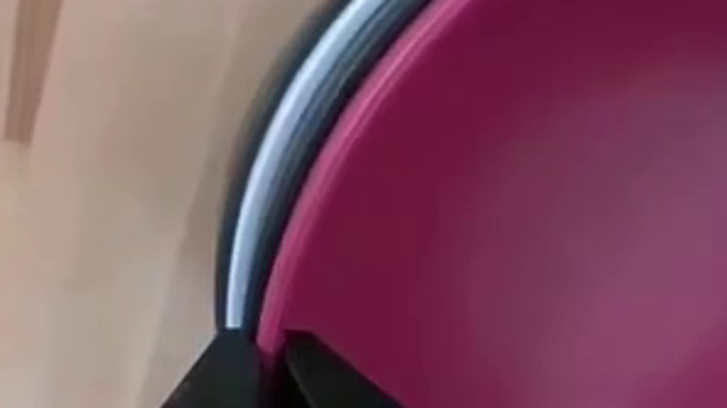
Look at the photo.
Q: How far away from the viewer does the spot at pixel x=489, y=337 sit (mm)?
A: Roughly 175 mm.
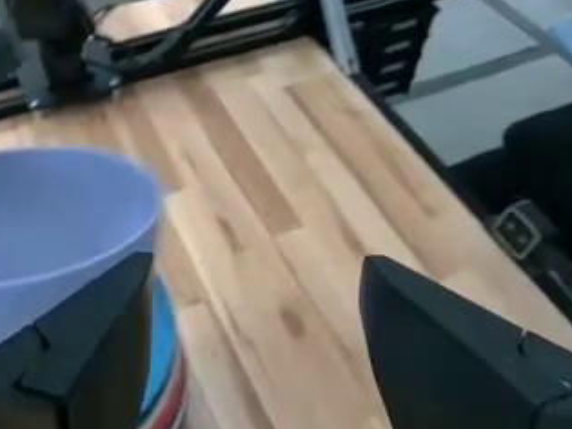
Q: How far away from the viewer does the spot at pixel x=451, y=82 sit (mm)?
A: Roughly 2321 mm.
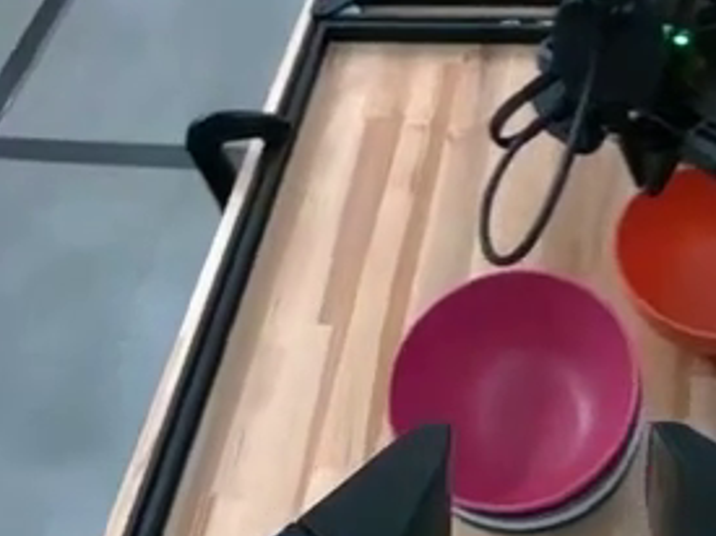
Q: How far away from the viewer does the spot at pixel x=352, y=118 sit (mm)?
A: Roughly 824 mm.
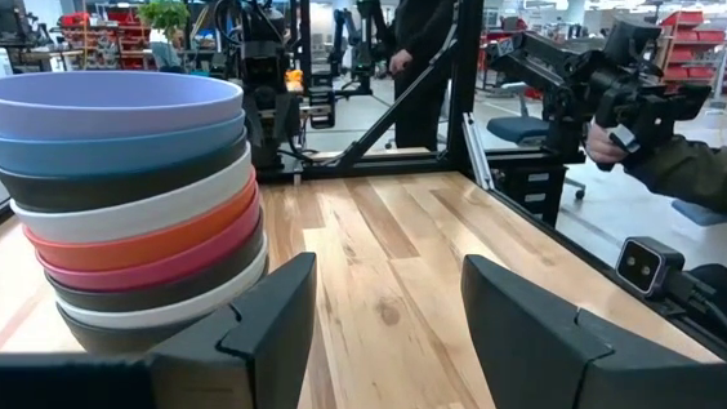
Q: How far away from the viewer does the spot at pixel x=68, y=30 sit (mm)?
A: Roughly 4270 mm.
